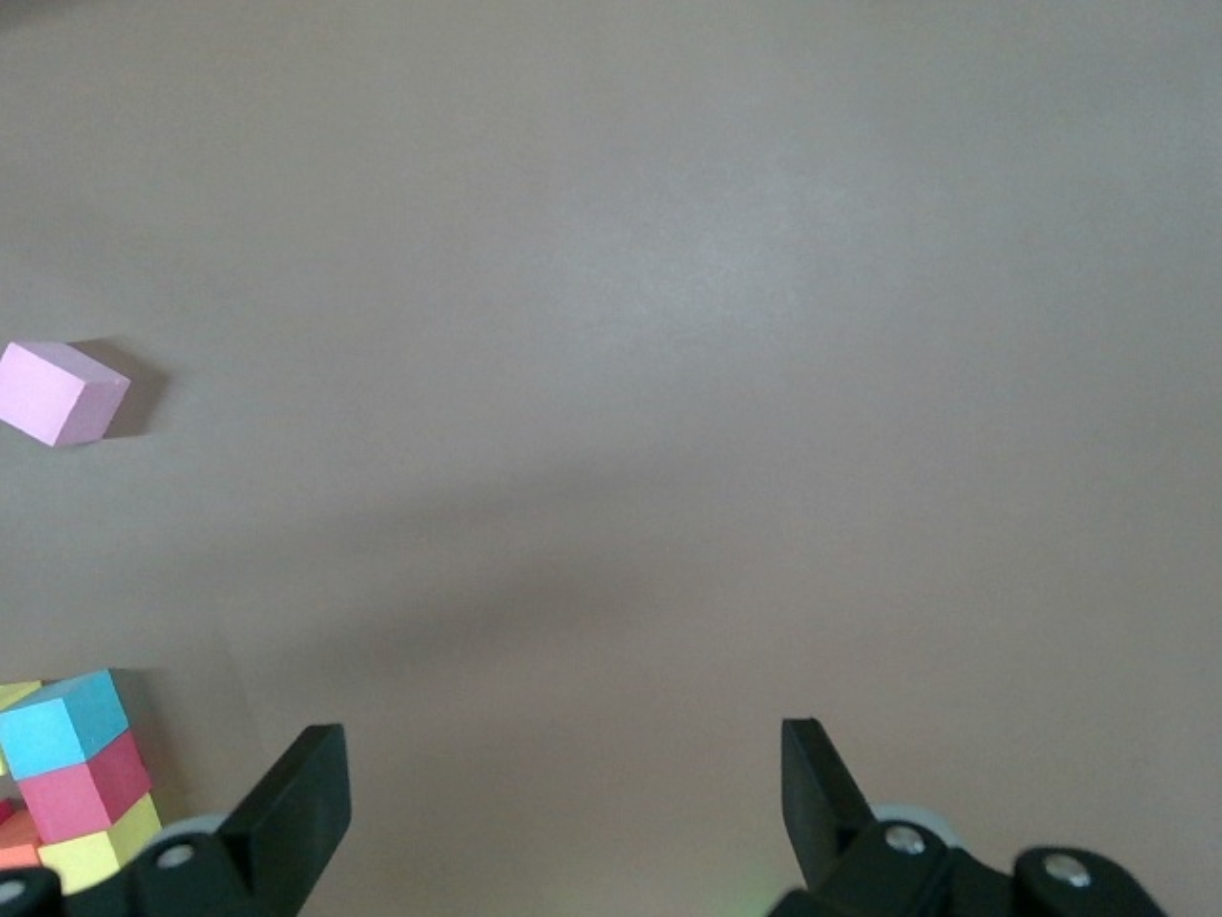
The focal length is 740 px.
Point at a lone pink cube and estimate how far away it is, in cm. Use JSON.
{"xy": [63, 392], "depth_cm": 56.3}
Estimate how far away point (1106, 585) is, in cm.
66.5
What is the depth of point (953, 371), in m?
0.64
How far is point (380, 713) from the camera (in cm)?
66.7
